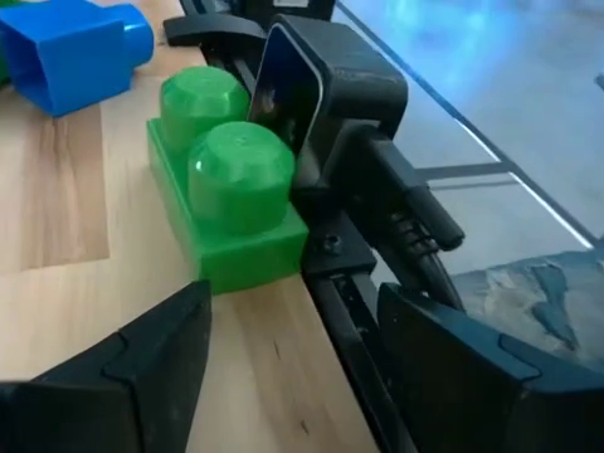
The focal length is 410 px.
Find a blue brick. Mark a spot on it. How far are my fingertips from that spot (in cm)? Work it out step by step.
Where the fingertips would meet: pixel (302, 301), depth ≈ 11.0 cm
Blue brick: pixel (76, 44), depth ≈ 15.0 cm
Ahead = object depth − fingertip depth = 15.0 − 11.0 = 4.0 cm
Right of the fingertips ≈ -8.0 cm
Down from the fingertips ≈ -8.8 cm
Distance = √(ahead² + right² + down²) = √(4.0² + (-8.0)² + (-8.8)²) = 12.5 cm
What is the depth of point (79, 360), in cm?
6.4
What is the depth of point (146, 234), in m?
0.124
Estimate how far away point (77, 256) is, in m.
0.115
